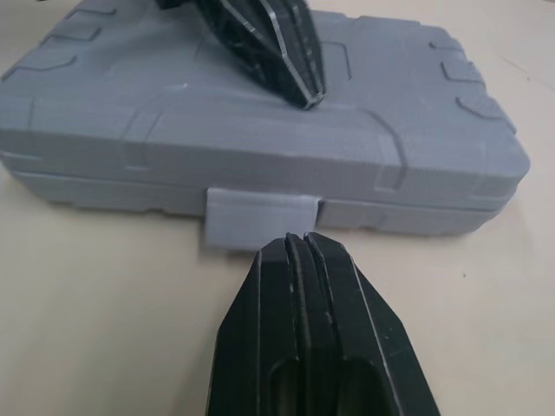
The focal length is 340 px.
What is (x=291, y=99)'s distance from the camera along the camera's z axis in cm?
11.2

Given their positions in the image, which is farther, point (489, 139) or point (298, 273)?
point (489, 139)

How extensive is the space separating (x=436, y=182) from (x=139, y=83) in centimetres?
10.1

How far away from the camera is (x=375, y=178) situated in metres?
0.104

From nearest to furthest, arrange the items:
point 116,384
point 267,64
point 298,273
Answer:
point 298,273 < point 116,384 < point 267,64

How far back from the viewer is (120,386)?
0.092m

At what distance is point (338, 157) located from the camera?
100mm

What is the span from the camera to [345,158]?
10.0 centimetres

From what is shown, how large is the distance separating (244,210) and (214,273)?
0.081 ft

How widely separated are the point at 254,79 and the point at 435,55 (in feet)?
0.281

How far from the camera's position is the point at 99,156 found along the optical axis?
0.102 meters

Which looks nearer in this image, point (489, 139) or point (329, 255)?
point (329, 255)

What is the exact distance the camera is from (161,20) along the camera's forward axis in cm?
14.1

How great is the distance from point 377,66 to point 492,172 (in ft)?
0.204

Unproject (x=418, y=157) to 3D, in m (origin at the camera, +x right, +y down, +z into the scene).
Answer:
(0.042, -0.015, 0.102)

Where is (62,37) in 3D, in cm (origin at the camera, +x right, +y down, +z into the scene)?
(-8.1, -6.3, 12.5)

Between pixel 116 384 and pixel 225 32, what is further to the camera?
pixel 225 32

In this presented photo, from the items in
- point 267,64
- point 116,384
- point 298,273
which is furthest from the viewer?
point 267,64

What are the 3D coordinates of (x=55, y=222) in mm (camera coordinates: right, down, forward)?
(-81, 5, 122)

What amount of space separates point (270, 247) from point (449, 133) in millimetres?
72

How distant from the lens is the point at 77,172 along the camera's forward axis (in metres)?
0.108

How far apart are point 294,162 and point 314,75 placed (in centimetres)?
3.2

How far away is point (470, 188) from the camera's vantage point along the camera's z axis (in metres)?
0.108
